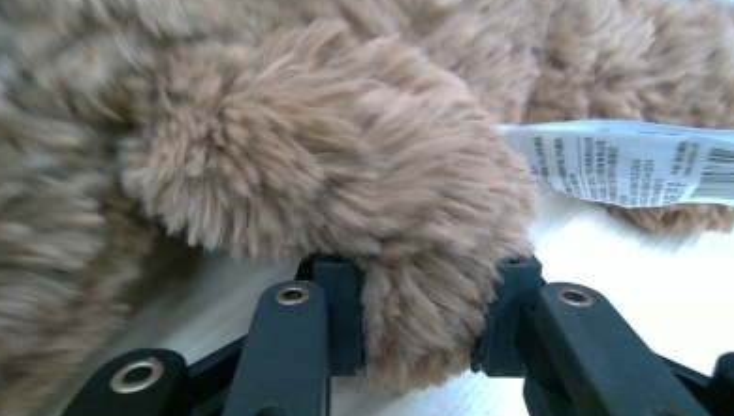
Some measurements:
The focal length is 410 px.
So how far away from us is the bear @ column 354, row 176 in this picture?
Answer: about 7.9 cm
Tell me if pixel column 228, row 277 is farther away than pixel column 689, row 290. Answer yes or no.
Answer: no
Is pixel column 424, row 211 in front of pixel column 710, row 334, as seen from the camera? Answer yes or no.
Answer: yes
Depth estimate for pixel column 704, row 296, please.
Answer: about 13.8 cm
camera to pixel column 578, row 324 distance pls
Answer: about 6.3 cm
